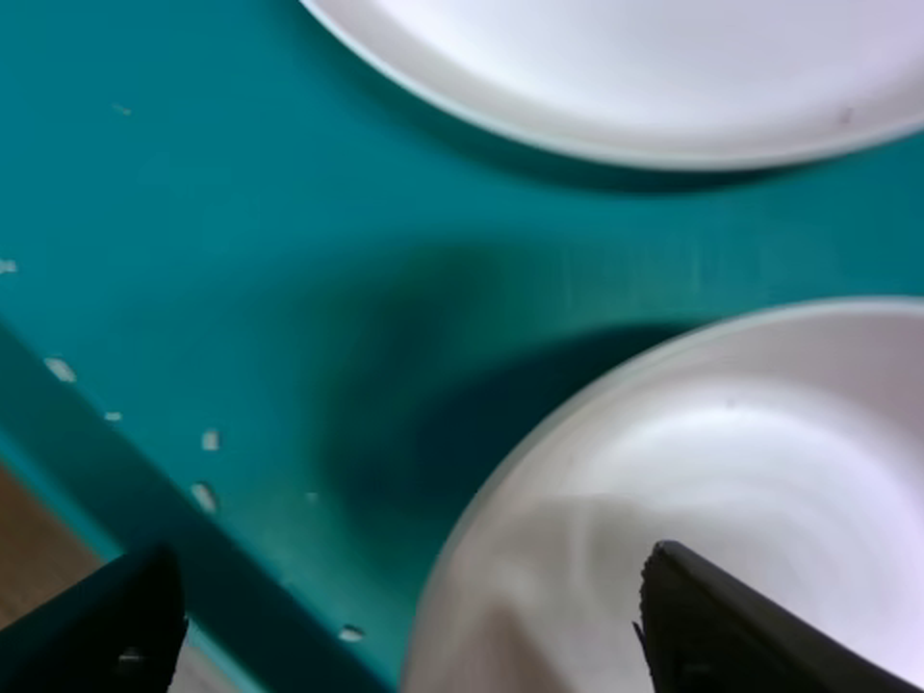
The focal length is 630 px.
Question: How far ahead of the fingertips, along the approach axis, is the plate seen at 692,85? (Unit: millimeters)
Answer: About 65 mm, forward only.

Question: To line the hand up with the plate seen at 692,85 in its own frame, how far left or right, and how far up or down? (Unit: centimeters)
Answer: Shift 6 cm right and 7 cm up.

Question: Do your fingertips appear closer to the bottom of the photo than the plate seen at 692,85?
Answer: Yes.

